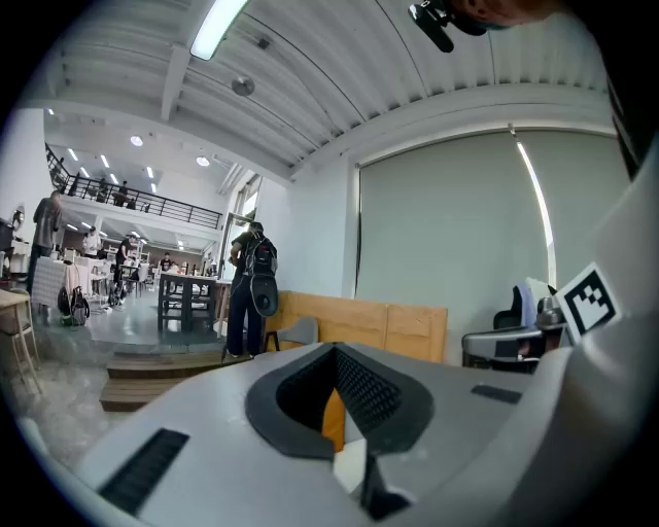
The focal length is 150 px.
Question: Compute the depth of the spot at pixel [296, 251] in camera coordinates.
[A] 4.09 m
[B] 1.90 m
[C] 0.89 m
Answer: B

Question: Under 2.1 m from the camera, the spot at pixel [365, 299]?
[A] Yes
[B] No
Answer: A

Question: How much distance lies between the spot at pixel [456, 282] and the spot at pixel [291, 272], point to point?
[A] 1.71 m
[B] 2.62 m
Answer: A

Question: How far away from the viewer does the spot at pixel [291, 272] sit?
[A] 1.14 m
[B] 0.69 m
[C] 1.90 m
[D] 3.17 m
Answer: C

Question: Range to the spot at pixel [215, 226]?
[A] 10.22 m
[B] 5.84 m
Answer: B

Question: Seen from the camera, which is farther off, the spot at pixel [222, 200] or the spot at pixel [417, 204]?
[A] the spot at pixel [222, 200]
[B] the spot at pixel [417, 204]
Answer: A

Question: Measure how far the spot at pixel [215, 226] and the spot at pixel [222, 200] are from each other.
[A] 0.58 m
[B] 2.77 m
[C] 1.26 m
[D] 0.26 m
Answer: C

